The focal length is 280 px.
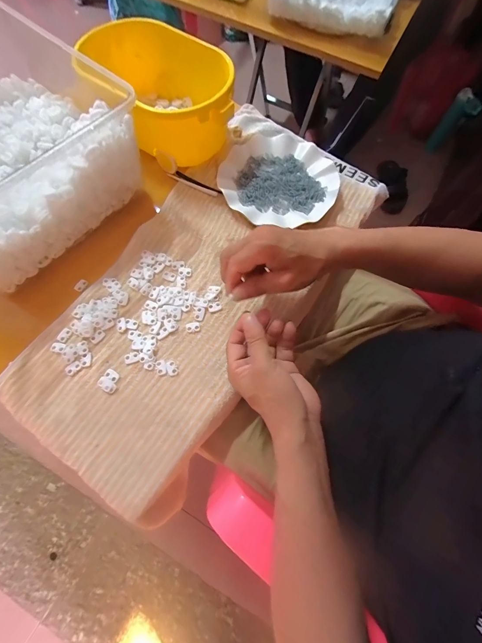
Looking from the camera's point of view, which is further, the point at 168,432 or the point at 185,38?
the point at 185,38

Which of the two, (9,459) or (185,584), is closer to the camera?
(185,584)

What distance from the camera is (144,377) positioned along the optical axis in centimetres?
34.5

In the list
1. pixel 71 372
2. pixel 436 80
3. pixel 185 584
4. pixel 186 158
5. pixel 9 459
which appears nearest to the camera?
pixel 71 372

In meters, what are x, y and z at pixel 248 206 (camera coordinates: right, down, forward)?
(0.012, -0.178, 0.427)

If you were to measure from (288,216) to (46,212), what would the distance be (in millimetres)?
323

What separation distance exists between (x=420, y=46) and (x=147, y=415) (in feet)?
5.762

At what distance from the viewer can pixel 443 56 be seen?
3.839ft

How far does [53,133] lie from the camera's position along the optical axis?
389 millimetres

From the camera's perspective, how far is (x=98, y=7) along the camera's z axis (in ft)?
4.955

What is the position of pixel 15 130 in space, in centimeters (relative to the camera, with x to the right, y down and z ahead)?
(-31.4, -26.5, 38.6)

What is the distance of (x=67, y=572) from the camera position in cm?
67.2

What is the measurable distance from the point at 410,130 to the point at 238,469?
194.7 cm

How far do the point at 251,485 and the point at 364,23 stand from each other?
917mm

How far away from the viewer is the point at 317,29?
2.032 ft

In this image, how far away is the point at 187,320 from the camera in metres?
0.371

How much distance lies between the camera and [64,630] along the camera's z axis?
0.632 m

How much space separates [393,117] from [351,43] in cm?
111.6

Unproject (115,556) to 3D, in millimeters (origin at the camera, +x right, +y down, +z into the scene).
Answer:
(-313, 584, 686)

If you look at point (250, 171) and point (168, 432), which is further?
point (250, 171)

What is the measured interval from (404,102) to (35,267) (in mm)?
1833

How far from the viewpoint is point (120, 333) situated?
36.3 cm

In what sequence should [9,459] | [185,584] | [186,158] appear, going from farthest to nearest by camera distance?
[9,459] > [185,584] > [186,158]
